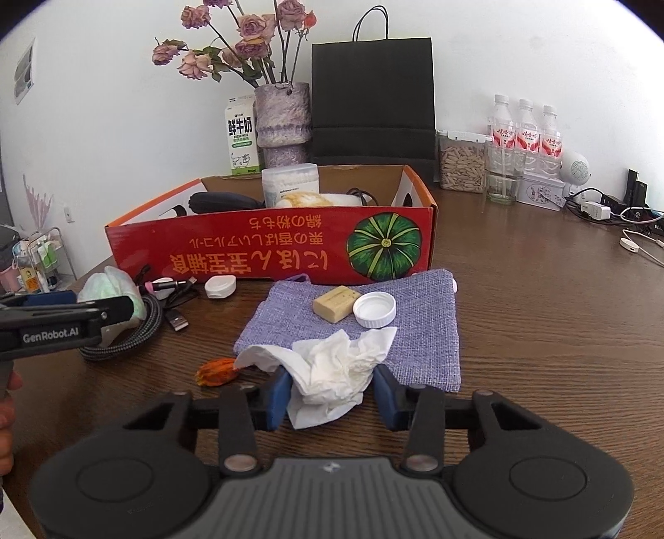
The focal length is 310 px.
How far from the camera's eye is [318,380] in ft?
0.447

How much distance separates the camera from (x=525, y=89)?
483 mm

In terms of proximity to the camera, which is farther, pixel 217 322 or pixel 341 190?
pixel 341 190

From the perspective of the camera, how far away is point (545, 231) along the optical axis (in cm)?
38.7

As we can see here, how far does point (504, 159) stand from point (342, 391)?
0.578m

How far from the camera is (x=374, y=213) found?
0.744 feet

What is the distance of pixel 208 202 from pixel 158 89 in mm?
808

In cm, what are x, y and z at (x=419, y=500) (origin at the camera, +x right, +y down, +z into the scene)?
(1.5, 3.5, 4.4)

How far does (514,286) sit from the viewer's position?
0.842 feet

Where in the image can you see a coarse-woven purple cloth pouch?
(419,332)

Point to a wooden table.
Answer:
(540, 311)

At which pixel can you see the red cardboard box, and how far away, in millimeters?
(270, 253), 257 millimeters

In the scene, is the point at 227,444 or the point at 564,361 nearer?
the point at 227,444

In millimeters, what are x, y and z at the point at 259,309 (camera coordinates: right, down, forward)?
(-54, 7, 227)

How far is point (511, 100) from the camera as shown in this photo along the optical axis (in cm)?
50.2

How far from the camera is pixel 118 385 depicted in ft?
0.580

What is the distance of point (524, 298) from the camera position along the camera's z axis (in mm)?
238

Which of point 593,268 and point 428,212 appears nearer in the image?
point 428,212

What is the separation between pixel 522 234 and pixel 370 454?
38.3 cm

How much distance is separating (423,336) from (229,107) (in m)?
0.716
